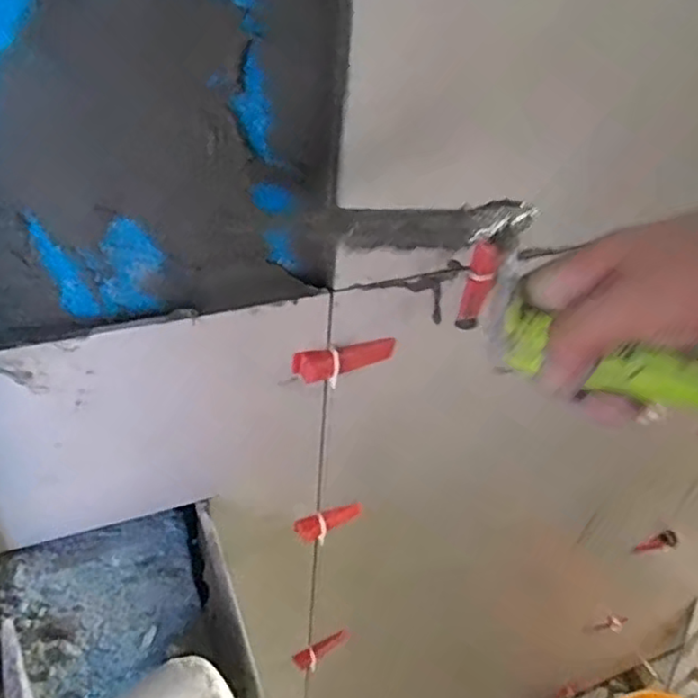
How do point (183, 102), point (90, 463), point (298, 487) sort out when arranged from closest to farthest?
1. point (183, 102)
2. point (90, 463)
3. point (298, 487)

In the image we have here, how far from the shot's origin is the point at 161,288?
1.460 feet

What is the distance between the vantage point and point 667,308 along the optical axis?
0.253 m

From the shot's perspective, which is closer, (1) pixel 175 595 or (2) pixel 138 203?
(2) pixel 138 203

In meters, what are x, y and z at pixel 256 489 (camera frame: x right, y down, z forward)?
(-0.084, 0.127, 0.590)

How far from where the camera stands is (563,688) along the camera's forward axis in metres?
1.413

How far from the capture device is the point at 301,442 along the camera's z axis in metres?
0.570

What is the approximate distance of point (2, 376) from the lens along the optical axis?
0.414 metres

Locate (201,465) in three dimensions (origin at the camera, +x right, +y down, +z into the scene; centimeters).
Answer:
(-12.4, 9.8, 55.0)

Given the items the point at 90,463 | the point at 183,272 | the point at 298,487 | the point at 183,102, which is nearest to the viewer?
the point at 183,102

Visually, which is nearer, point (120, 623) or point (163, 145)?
point (163, 145)

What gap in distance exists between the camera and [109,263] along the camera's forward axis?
0.420 m

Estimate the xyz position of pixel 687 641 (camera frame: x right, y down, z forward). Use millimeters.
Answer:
(737, 638, 1425)

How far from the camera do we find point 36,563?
515mm

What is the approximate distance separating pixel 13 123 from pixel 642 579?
1.547 m

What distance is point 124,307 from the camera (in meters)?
0.443

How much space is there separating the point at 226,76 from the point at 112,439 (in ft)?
0.902

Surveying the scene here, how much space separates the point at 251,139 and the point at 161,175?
0.060 m

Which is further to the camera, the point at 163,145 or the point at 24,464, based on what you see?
the point at 24,464

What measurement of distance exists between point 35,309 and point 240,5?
22.3 cm

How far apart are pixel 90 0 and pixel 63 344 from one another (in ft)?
0.658

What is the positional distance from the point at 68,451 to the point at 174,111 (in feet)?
0.847

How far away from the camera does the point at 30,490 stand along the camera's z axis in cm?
48.3
